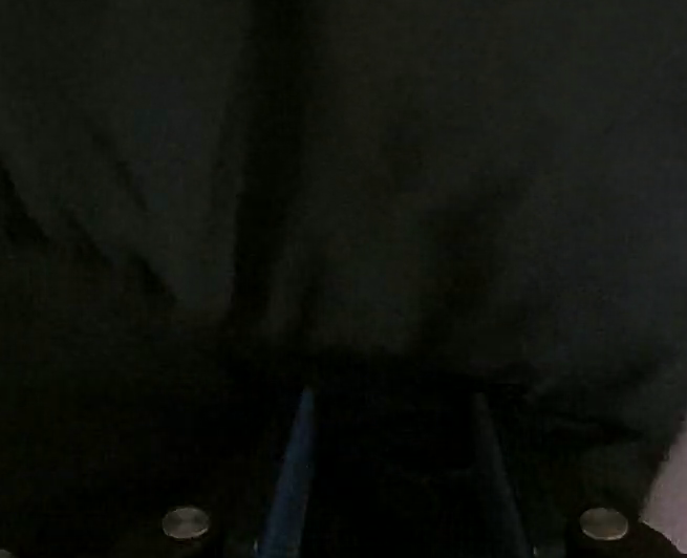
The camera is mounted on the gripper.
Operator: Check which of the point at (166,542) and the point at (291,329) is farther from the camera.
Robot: The point at (291,329)
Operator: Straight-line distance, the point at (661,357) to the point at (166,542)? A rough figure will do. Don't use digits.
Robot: Ninety-seven millimetres
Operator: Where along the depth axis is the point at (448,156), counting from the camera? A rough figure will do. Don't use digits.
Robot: One hundred twenty-five millimetres
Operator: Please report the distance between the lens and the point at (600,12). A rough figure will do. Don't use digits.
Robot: One hundred twenty-nine millimetres
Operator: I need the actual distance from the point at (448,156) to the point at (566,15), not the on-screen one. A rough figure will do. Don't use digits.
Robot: Forty-six millimetres
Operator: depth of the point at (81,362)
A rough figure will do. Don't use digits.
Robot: One hundred twenty-six millimetres
